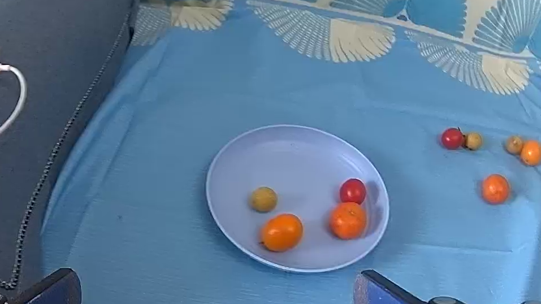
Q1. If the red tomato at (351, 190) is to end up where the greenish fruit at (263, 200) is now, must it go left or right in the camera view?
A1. left

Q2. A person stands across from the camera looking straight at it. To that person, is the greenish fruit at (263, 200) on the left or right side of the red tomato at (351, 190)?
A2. right

